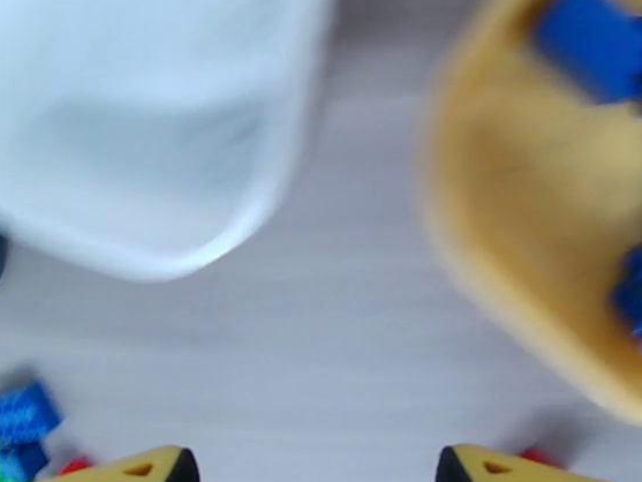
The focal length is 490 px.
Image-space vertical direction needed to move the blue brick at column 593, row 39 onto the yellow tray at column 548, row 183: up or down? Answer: down
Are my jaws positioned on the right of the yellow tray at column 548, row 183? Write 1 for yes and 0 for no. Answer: 0
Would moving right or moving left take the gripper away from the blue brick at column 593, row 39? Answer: left
